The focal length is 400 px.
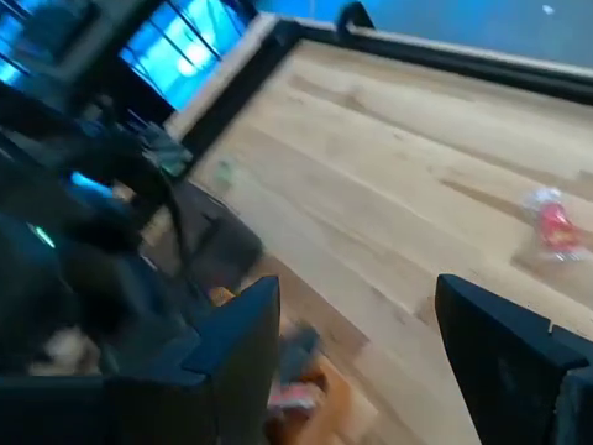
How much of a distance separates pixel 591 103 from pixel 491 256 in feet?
0.62

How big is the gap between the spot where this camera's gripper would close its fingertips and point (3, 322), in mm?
188

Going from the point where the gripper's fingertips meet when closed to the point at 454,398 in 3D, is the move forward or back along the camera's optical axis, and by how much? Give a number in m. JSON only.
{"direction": "forward", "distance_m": 0.221}

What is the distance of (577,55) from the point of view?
1382 mm

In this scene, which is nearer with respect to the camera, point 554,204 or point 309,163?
point 554,204

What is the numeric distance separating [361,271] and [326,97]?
11.76 inches

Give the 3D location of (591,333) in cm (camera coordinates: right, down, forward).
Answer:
(23.2, 8.7, 29.6)

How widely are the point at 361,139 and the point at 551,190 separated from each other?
24.1 centimetres

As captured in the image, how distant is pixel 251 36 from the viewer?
0.79 meters

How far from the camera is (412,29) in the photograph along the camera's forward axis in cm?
195.0

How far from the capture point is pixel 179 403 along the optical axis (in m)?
0.05

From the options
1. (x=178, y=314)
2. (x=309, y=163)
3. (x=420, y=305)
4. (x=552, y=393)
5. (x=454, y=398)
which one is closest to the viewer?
(x=552, y=393)

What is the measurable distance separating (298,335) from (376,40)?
49.6 centimetres

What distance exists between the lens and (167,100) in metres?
0.98

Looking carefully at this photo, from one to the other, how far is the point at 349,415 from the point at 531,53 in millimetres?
1653

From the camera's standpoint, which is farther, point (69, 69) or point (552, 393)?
point (69, 69)

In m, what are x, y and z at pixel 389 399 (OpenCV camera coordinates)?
(0.085, 0.161, 0.357)

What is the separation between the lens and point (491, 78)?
45.6 cm

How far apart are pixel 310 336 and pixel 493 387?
0.650ft

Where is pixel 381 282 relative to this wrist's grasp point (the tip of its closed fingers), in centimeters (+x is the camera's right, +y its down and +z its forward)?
(7.0, 4.4, 30.8)

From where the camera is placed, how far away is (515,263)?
35.0 centimetres

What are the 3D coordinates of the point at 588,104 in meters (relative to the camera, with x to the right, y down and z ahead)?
(0.294, -0.119, 0.379)

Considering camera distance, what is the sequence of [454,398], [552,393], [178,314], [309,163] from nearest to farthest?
[552,393] < [178,314] < [454,398] < [309,163]

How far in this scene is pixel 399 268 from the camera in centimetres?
41.1

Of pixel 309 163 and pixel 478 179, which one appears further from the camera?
pixel 309 163

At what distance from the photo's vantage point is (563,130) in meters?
0.38

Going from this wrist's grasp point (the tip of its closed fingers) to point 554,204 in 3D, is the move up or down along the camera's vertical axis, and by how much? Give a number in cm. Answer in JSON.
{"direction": "up", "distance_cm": 3.6}
